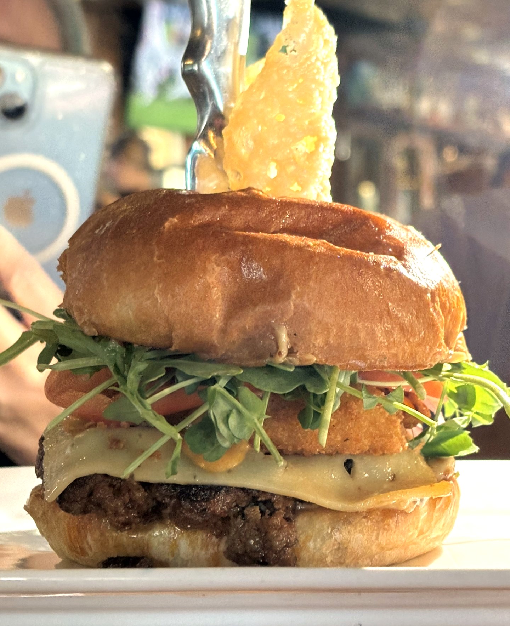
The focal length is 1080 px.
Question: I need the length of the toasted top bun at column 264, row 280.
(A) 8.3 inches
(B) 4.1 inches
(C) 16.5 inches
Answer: B

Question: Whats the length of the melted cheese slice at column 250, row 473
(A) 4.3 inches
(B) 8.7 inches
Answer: A

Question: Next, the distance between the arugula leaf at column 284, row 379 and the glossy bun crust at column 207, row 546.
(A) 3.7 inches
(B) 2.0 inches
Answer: B

